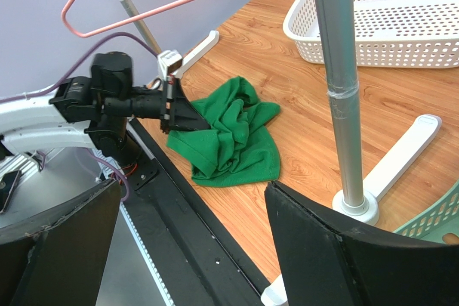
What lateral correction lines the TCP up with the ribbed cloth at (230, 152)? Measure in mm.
right by 73 mm
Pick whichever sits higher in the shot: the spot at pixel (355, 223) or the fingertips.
the fingertips
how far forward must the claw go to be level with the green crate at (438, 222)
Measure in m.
0.069 m
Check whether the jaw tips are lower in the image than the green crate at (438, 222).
no
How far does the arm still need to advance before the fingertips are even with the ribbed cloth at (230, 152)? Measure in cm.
25.2 cm
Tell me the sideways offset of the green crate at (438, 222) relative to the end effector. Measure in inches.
right by 12.0 in
